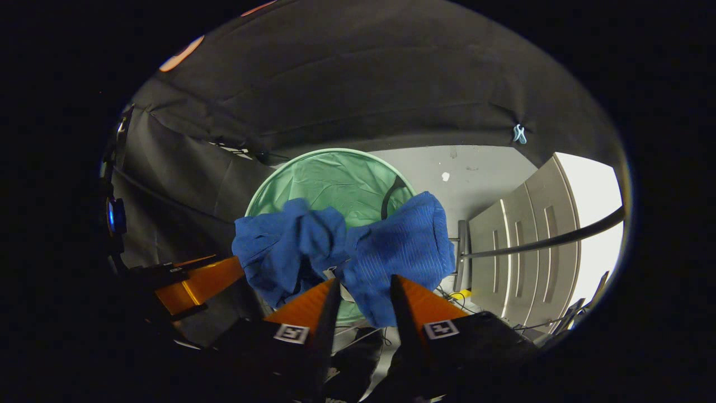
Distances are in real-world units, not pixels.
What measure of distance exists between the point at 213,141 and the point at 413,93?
1.011 m

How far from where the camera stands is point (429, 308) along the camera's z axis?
8.7cm

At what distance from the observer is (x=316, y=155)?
39.5 cm

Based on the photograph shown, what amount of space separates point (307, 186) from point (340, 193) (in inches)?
4.64

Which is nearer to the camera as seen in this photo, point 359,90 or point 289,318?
point 289,318

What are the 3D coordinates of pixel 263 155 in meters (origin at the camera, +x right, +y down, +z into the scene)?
(-0.585, -0.350, 0.947)

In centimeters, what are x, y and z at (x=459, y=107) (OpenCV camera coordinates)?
(46.3, -51.4, 61.9)

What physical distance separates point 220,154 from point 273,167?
15.84 inches

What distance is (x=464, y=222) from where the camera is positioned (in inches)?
27.55

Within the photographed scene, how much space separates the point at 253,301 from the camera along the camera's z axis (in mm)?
690

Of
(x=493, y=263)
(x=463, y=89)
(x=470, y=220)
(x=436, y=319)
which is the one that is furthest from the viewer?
(x=470, y=220)

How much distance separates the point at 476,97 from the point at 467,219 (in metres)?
0.649

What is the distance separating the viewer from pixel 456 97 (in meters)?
0.558

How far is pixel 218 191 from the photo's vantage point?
0.738 m

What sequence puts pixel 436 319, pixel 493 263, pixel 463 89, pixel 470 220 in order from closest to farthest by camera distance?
1. pixel 436 319
2. pixel 493 263
3. pixel 463 89
4. pixel 470 220

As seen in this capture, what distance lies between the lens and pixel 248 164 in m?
0.875

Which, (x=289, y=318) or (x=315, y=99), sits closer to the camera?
(x=289, y=318)

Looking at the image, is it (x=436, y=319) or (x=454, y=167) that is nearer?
(x=436, y=319)

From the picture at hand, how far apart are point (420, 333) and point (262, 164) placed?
1.151 m

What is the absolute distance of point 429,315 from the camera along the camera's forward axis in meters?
0.078

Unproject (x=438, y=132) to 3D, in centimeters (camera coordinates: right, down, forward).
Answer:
(41.8, -43.7, 81.5)

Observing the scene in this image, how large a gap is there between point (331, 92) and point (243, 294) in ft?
3.557

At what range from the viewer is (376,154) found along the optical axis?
978mm
